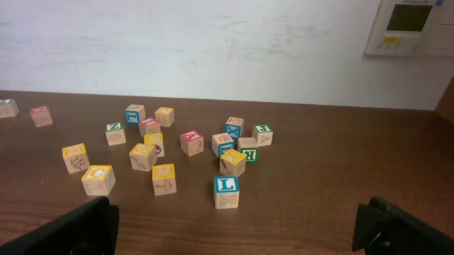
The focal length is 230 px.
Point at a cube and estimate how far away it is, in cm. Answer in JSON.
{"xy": [74, 152], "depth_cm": 35.7}
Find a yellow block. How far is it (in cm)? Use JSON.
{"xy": [163, 172], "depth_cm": 32.4}
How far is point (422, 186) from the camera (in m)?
0.365
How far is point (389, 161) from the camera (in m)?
0.421
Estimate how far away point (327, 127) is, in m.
0.527
